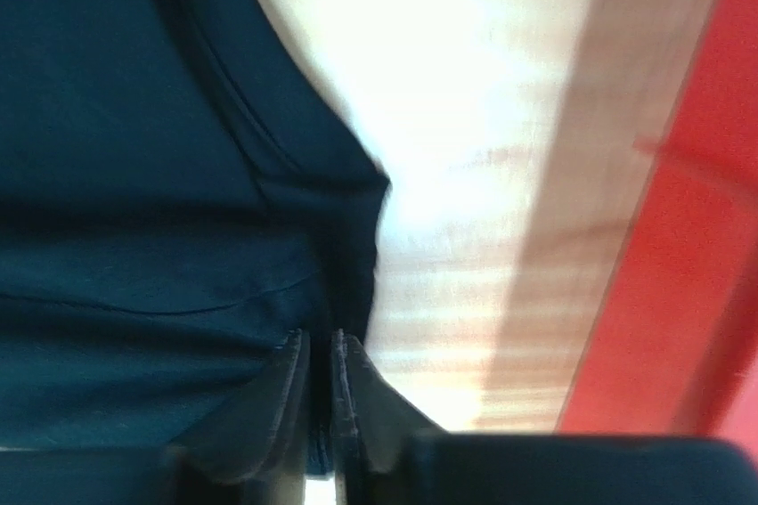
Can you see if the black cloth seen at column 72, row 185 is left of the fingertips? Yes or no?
yes
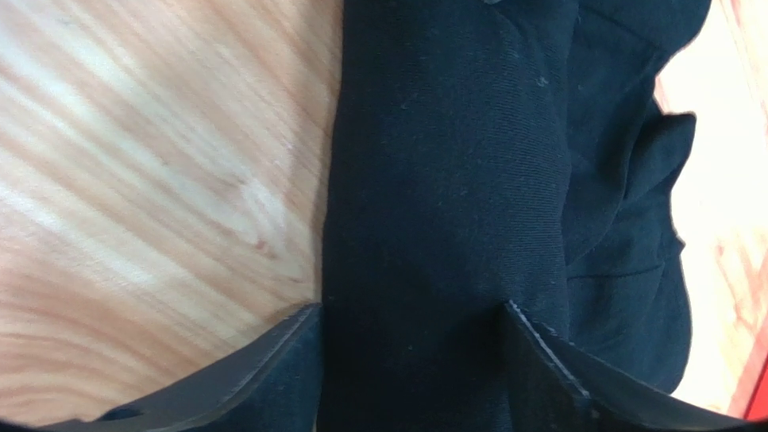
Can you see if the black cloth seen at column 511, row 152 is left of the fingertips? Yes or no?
no
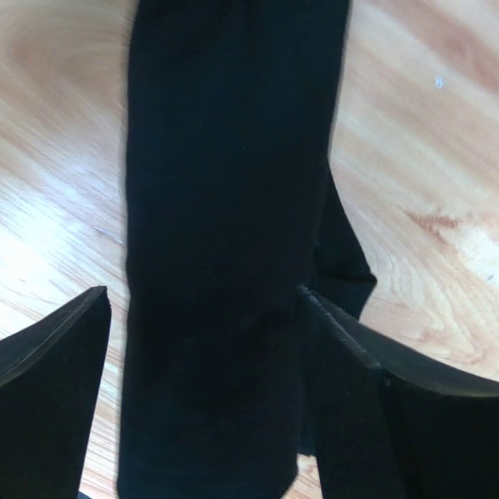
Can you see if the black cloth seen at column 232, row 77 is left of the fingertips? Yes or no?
no
